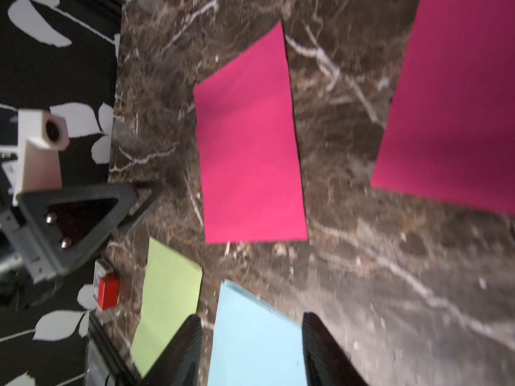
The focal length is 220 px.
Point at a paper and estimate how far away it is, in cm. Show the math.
Pixel: (250, 177)
Endpoints: (238, 57), (257, 241)
Span in the image = sqrt((257 - 238)^2 + (241 - 57)^2) = 185 px
Physical span: about 20.7 cm
Distance = focal length * physical span / span in the image = 220 * 20.7 / 185 = 24.6 cm
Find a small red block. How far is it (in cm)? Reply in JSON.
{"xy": [109, 282], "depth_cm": 45.5}
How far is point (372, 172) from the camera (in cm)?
17.2
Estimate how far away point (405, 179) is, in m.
0.159
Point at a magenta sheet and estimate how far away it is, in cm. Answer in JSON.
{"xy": [472, 143], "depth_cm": 13.7}
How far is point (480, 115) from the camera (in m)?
0.135
